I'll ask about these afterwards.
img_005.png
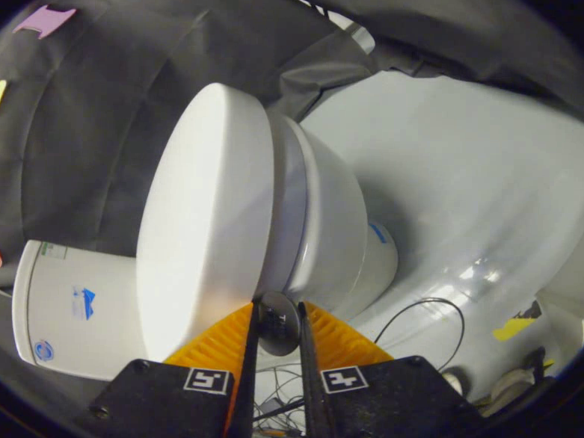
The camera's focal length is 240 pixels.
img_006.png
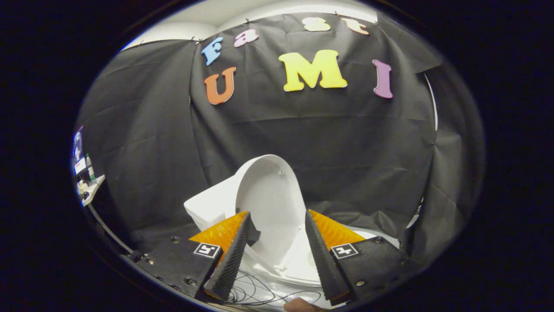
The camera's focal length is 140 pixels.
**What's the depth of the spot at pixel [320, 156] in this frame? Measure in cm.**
92.9 centimeters

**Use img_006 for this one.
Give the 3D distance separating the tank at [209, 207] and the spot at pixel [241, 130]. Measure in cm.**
88.4 centimeters

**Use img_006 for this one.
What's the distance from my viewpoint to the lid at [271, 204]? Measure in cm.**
42.8 centimeters

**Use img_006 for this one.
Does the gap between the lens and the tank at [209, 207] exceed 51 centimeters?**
no

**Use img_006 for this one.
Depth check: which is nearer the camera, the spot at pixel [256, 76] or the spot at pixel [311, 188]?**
the spot at pixel [256, 76]

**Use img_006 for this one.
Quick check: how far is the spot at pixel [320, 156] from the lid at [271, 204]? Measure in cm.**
61.2 centimeters

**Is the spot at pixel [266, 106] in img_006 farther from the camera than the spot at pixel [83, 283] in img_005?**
yes

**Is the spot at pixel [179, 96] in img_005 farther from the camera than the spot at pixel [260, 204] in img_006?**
yes

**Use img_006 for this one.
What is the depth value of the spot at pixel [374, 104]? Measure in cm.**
66.3 centimeters

